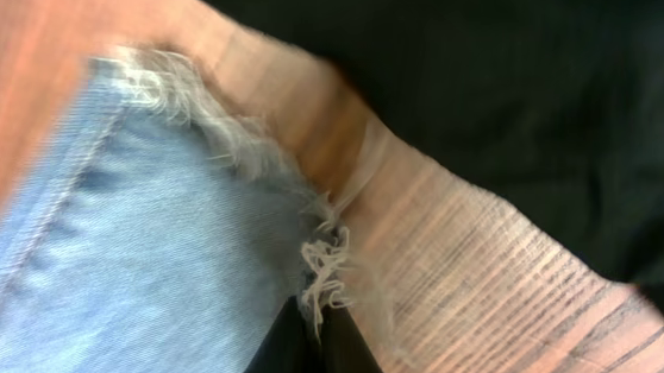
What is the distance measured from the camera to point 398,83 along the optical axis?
0.287 ft

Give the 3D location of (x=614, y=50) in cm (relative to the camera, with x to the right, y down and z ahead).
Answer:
(5.9, -2.9, 8.2)

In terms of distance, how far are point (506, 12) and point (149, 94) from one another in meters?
0.08

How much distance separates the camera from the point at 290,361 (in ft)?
0.21

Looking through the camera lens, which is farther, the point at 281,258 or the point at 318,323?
the point at 281,258

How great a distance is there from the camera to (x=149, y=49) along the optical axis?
3.53 inches

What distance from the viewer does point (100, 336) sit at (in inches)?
4.85

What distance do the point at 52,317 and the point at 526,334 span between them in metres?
0.15

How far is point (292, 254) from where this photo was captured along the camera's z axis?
0.11 meters

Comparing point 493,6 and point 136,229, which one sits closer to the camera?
point 493,6

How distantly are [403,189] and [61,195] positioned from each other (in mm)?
95

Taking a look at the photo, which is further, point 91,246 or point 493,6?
point 91,246

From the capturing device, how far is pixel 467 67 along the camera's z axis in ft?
0.28

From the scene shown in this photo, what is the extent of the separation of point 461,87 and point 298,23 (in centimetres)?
3.9

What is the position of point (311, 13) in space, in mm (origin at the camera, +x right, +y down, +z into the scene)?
(-5, -38, 83)

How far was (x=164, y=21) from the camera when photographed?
3.44 inches

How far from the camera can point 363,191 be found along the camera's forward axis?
100 millimetres

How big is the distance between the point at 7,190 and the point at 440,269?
0.13m

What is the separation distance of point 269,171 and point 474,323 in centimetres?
7.2

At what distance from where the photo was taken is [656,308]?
0.11m

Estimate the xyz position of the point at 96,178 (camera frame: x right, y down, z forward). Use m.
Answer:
(-0.064, -0.002, 0.102)
